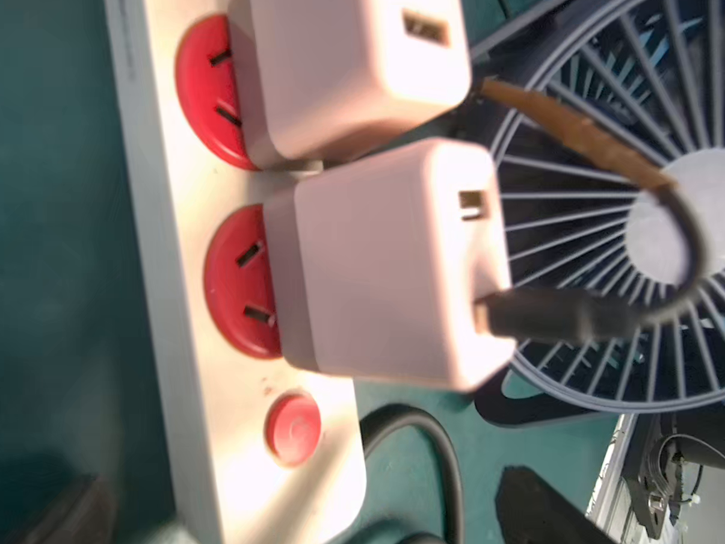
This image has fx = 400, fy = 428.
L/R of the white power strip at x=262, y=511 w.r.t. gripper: left
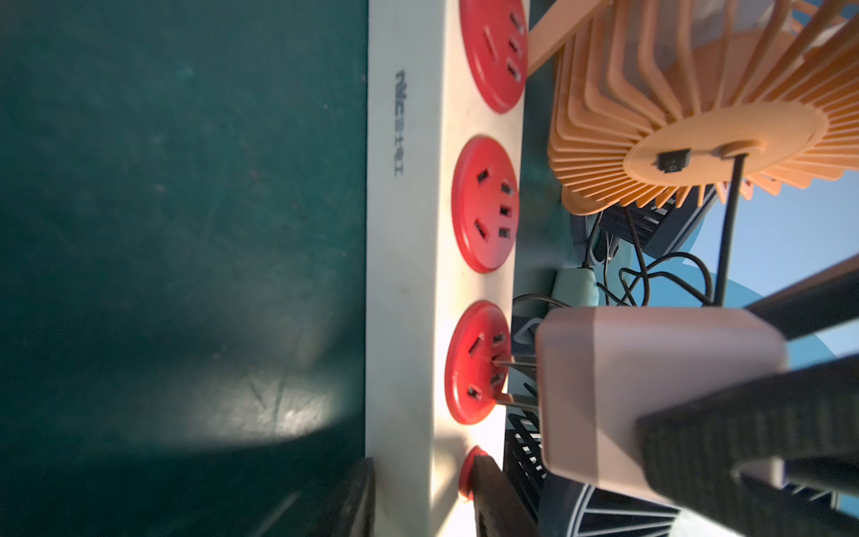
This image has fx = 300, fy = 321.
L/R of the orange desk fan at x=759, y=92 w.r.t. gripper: right
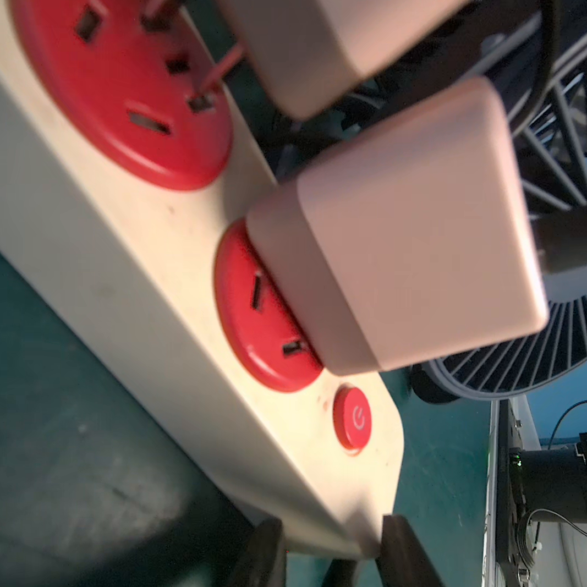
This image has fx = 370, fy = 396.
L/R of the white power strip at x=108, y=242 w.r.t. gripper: left
